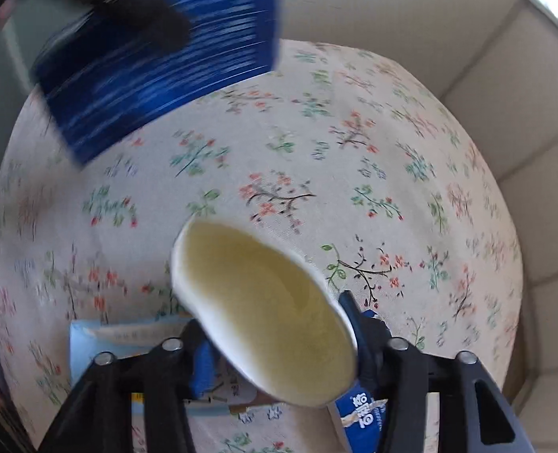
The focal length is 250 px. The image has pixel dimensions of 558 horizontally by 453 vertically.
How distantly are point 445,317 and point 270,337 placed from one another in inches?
7.42

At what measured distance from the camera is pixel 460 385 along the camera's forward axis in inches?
1.84

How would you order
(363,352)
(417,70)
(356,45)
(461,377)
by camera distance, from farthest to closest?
(417,70) > (356,45) > (363,352) > (461,377)

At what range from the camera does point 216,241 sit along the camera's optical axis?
3.27 inches

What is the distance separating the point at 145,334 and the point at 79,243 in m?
0.093

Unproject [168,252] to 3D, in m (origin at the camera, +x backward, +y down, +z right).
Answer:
(-0.151, 0.017, -0.074)

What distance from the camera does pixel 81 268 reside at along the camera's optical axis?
0.131 metres

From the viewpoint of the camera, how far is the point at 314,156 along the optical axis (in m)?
0.207

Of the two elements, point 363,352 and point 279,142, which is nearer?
point 363,352

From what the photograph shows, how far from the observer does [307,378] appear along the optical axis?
0.078m

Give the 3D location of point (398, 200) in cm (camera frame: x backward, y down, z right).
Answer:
(-21.1, -2.6, 11.3)

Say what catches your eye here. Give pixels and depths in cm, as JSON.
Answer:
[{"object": "floral cloth", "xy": [370, 181], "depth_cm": 21.1}, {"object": "pale blue wrapper", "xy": [103, 336], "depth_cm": 10.2}, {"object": "paper cup", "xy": [266, 316], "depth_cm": 8.2}, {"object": "small blue carton", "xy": [364, 419], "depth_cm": 11.6}]

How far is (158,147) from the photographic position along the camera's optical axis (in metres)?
0.179

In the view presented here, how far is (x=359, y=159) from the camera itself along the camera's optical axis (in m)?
0.219

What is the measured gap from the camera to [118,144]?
172mm

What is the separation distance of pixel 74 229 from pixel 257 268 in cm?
16.0

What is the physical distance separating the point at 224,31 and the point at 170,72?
0.092ft

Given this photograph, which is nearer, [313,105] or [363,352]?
[363,352]
